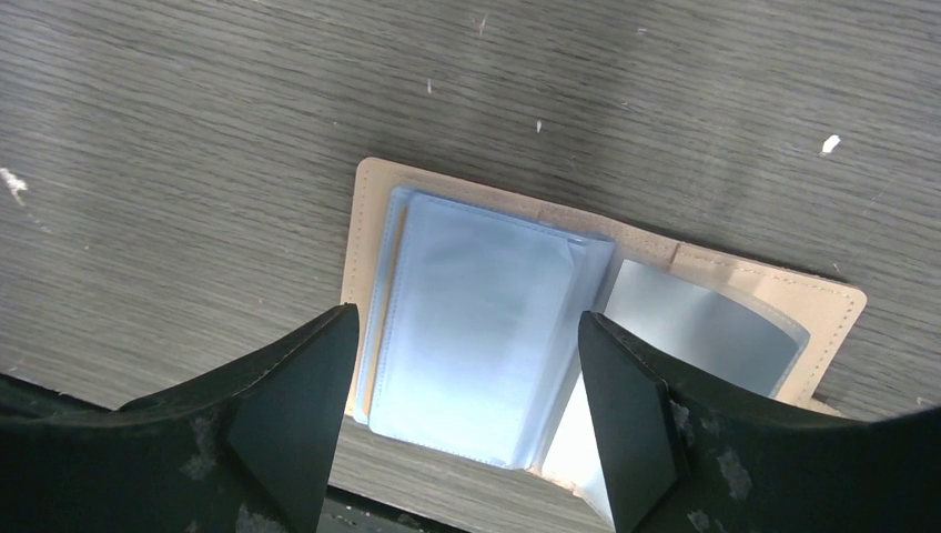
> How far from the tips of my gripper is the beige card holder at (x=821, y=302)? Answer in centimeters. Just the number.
10.9
